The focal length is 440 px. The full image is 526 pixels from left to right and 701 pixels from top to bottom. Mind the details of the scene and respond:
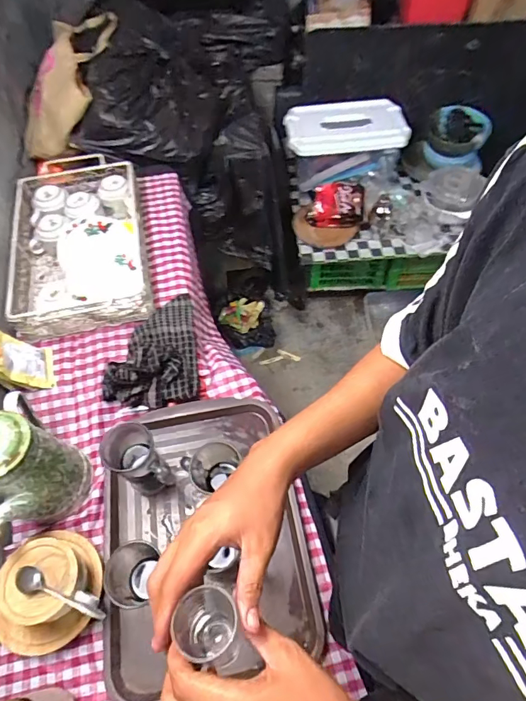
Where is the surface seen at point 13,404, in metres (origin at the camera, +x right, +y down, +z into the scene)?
(-0.383, 0.084, 0.673)

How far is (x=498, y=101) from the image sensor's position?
167.5 centimetres

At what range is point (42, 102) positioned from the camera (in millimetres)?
1096

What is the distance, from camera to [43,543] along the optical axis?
598mm

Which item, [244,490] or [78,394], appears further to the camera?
[78,394]

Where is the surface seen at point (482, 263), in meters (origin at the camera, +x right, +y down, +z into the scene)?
(0.143, -0.057, 0.286)

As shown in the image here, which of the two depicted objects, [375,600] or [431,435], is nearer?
[431,435]

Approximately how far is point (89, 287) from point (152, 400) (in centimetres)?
25.8

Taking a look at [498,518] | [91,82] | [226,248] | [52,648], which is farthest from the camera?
[226,248]

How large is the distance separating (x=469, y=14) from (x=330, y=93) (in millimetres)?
517

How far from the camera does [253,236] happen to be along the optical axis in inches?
55.98

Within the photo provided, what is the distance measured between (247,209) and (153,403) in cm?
74.8

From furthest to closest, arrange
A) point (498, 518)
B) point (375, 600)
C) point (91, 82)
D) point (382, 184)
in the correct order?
point (382, 184) → point (91, 82) → point (375, 600) → point (498, 518)

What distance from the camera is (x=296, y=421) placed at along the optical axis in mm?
402

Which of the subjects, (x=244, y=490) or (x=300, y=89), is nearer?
(x=244, y=490)

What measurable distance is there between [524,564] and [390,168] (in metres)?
1.574

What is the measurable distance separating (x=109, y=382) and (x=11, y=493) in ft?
0.743

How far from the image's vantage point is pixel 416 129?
176.6 centimetres

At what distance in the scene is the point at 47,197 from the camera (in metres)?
0.980

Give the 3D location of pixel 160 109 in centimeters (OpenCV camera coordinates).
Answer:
(-26.3, -62.1, 112.8)

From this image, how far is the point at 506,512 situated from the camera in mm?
236

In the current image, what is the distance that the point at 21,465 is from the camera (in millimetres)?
592

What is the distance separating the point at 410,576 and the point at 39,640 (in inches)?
21.99
